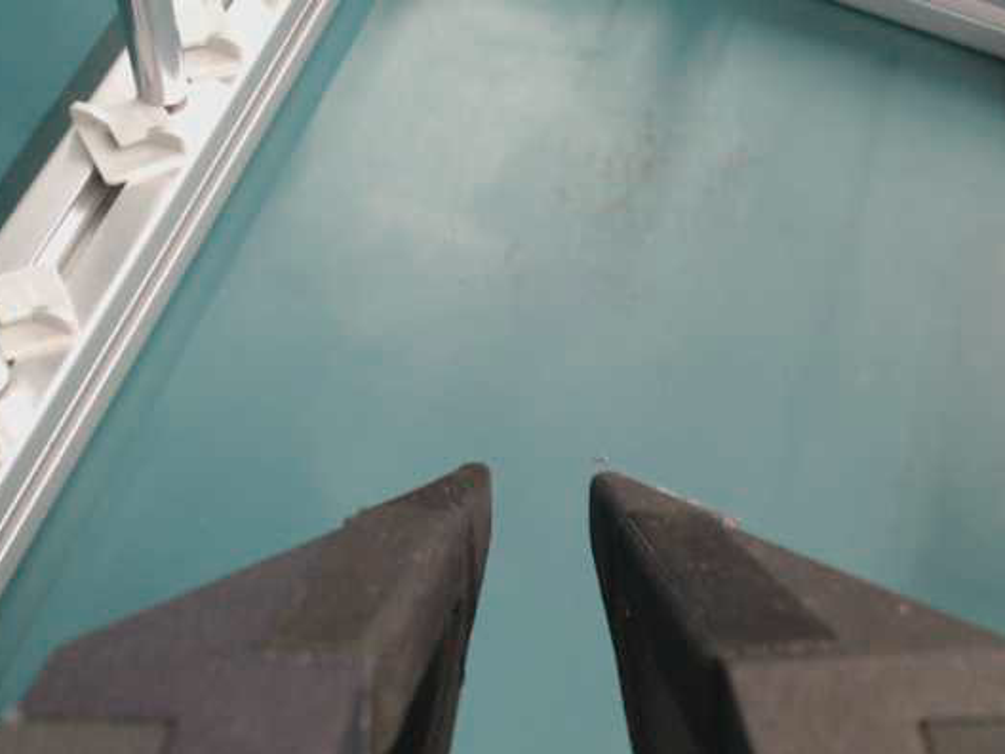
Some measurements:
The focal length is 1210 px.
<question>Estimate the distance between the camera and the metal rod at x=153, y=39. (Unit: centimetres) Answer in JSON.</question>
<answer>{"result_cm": 26}</answer>
